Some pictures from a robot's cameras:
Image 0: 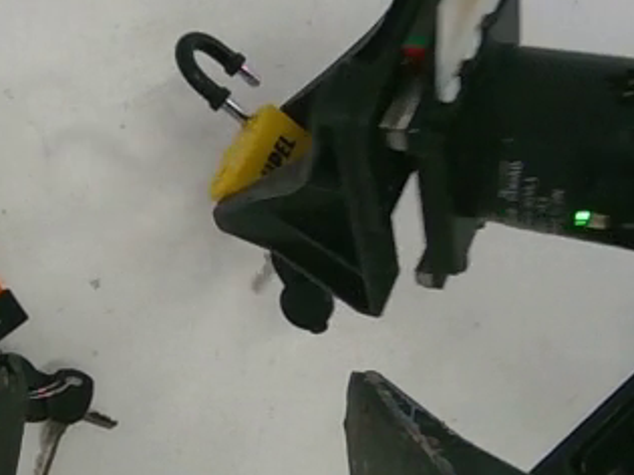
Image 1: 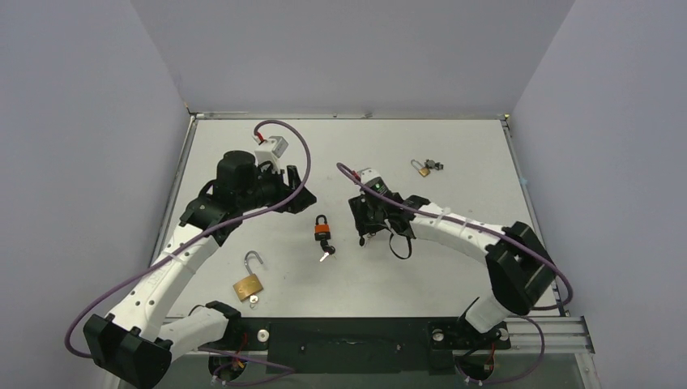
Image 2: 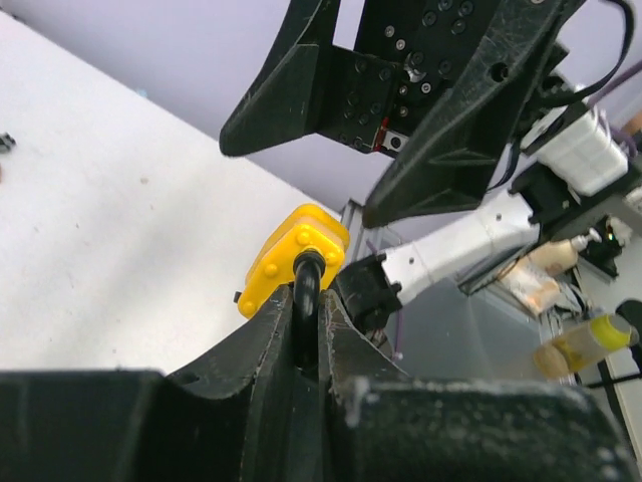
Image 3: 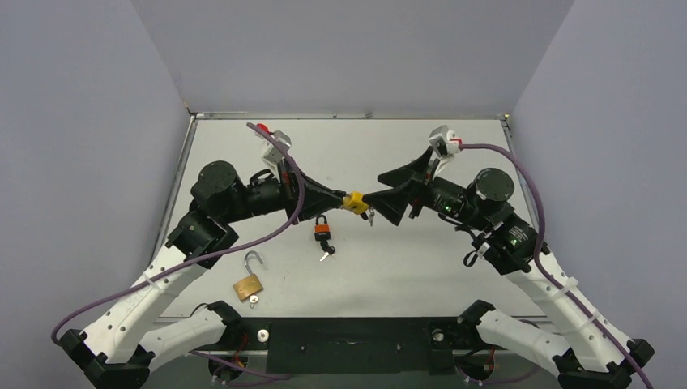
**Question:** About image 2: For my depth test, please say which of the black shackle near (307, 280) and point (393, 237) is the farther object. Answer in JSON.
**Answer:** {"value": "point (393, 237)"}

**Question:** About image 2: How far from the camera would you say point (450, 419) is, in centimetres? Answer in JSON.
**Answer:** {"value_cm": 3.1}

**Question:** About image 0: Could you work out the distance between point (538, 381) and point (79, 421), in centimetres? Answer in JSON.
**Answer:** {"value_cm": 29.7}

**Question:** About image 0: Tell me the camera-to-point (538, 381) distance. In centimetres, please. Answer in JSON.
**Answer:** {"value_cm": 54.8}

